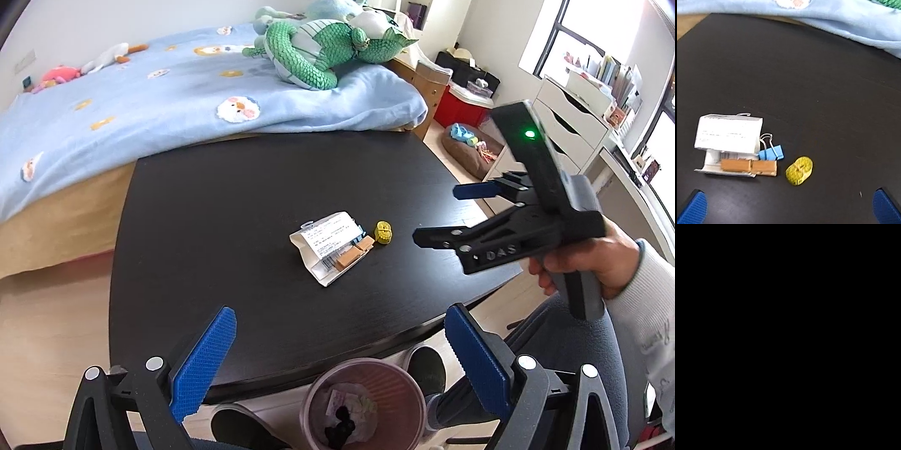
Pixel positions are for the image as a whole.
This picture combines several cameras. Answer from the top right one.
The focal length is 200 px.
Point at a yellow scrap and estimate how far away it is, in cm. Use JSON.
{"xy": [799, 170], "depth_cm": 20.1}
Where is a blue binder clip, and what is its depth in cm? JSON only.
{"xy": [771, 152], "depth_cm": 21.6}
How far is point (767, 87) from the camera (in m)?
0.27
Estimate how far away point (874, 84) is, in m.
0.27
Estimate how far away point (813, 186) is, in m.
0.21
